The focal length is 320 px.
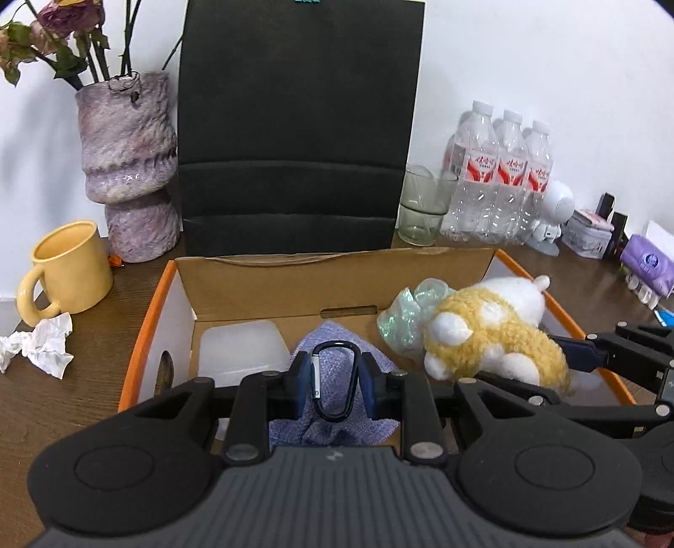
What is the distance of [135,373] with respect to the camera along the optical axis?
14.7 centimetres

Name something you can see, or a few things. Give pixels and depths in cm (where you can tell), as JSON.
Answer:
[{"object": "yellow ceramic mug", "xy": [68, 270], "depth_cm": 24.3}, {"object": "crumpled clear plastic wrapper", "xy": [402, 321]}, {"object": "dark wooden table", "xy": [76, 401]}, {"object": "silver gate", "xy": [316, 377]}, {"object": "lavender knitted cloth", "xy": [337, 334]}, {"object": "crumpled white tissue", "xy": [40, 348]}]

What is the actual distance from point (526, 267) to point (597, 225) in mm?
248

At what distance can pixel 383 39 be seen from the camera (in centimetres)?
24.9

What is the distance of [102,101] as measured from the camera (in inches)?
8.78

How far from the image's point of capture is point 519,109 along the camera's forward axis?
40.4 cm

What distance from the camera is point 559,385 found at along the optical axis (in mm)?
130

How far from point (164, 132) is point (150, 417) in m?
0.348

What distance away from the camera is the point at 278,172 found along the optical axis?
1.057ft

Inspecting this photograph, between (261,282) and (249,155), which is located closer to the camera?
(261,282)

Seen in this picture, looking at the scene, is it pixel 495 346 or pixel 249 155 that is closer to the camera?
pixel 495 346

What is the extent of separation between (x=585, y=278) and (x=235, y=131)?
0.594 meters

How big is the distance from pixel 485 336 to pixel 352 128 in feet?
0.815

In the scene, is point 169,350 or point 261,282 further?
point 261,282

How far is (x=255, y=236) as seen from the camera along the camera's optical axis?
35.7 centimetres

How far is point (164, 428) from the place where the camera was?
61mm

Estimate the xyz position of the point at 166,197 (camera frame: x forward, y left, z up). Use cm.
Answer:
(35.9, 22.2, 11.2)

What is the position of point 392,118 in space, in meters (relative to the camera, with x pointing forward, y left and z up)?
(0.299, -0.060, 0.174)
